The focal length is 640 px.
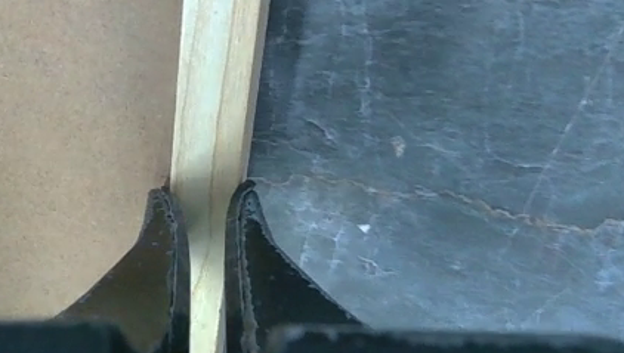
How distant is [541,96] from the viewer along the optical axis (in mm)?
146

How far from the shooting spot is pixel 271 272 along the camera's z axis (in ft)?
0.310

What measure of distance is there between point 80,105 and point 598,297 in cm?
13.5

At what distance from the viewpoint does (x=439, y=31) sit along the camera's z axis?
5.52 inches

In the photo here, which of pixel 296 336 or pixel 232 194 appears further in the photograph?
pixel 232 194

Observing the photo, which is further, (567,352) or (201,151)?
(201,151)

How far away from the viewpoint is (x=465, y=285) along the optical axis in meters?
0.172

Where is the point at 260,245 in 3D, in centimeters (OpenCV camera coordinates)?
(-0.9, 1.1, 10.5)

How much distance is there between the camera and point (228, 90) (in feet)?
0.436

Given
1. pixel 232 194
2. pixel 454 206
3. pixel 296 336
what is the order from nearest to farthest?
pixel 296 336 → pixel 232 194 → pixel 454 206

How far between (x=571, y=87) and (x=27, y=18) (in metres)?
0.122

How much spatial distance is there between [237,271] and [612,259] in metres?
0.107

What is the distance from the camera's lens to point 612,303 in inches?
6.73

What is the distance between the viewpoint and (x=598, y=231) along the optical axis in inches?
6.34

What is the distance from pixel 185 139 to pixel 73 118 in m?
0.034

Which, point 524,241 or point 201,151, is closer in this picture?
point 201,151

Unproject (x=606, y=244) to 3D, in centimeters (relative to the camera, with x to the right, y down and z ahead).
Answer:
(6.8, 1.6, 16.3)

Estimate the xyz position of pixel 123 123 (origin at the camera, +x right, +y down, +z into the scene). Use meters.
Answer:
(-0.046, -0.013, 0.150)

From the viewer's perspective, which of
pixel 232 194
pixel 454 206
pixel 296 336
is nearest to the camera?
pixel 296 336

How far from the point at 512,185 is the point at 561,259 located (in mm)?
24

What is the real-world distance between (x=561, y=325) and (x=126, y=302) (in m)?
0.129

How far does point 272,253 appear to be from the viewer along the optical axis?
0.335 feet

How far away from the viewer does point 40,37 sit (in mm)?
140
